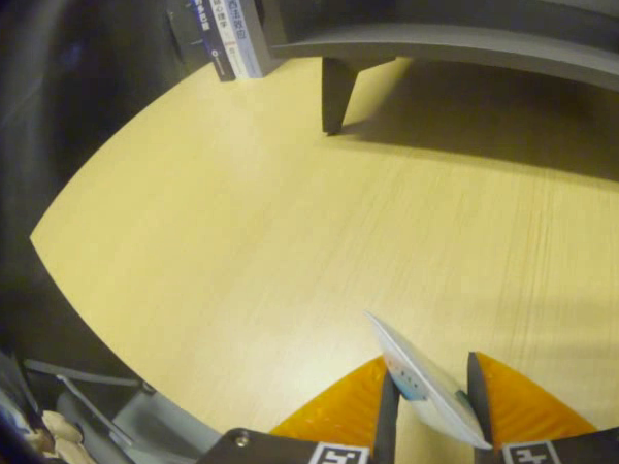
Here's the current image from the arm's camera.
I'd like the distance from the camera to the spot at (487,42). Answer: 17 centimeters
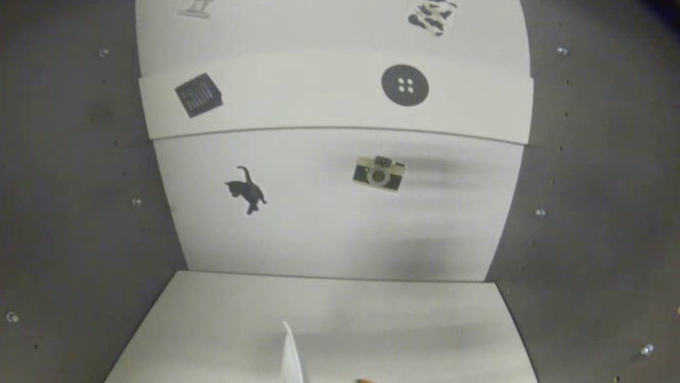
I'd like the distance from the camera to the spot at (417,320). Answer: 25 centimeters
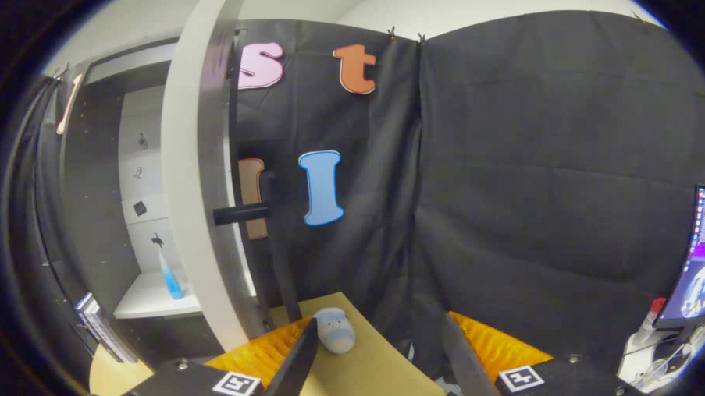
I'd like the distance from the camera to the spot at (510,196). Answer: 78 centimeters
